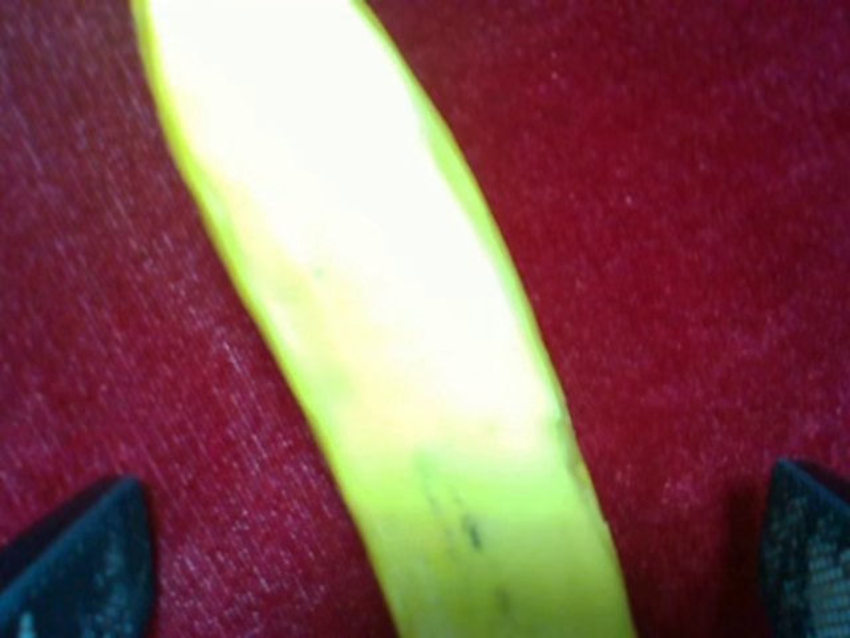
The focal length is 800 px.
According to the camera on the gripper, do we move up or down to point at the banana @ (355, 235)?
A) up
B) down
A) up
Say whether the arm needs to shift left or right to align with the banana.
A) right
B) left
B) left
